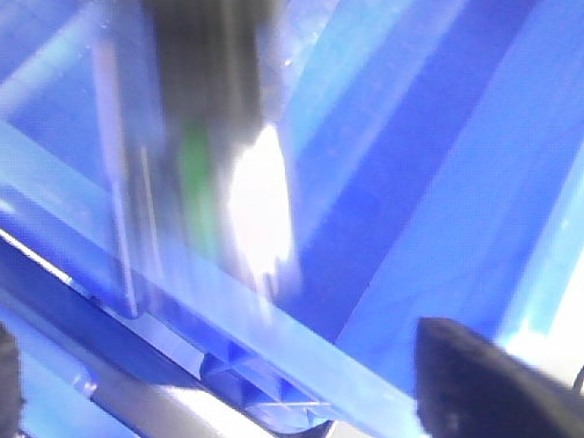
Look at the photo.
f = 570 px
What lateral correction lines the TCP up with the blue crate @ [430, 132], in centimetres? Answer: 15.5 cm to the right.
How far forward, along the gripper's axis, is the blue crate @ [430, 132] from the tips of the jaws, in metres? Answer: 0.298 m.
